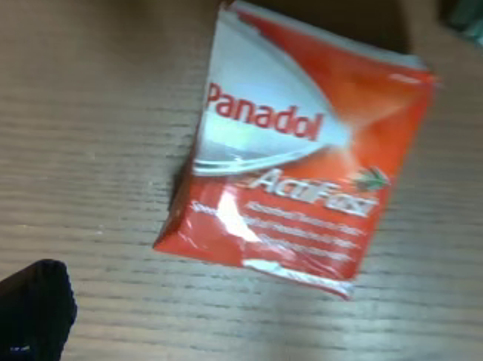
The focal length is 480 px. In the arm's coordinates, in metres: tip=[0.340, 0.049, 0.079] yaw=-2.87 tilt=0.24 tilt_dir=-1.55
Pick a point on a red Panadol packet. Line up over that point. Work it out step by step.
Red Panadol packet: at (316, 105)
Spot straight below the gripper: (272, 180)
Gap right in the image ≈ 0.014 m
Gap up in the image ≈ 0.023 m
Image right, in the arm's axes = (cos(yaw), sin(yaw)) = (cos(-2.87), sin(-2.87)) = (-0.963, -0.268)
Image up, in the arm's axes = (-sin(yaw), cos(yaw)) = (0.268, -0.963)
Move = gap right × image right + gap up × image up = 0.014 × (-0.963, -0.268) + 0.023 × (0.268, -0.963) = (-0.007, -0.026) m
Goal = tip + move = (0.340, 0.049) + (-0.007, -0.026) = (0.333, 0.023) m
Distance to move = √((-0.007)² + (-0.026)²) = 0.027 m
Lined up already (within 0.02 m)? 0.027 ≥ 0.02, so no
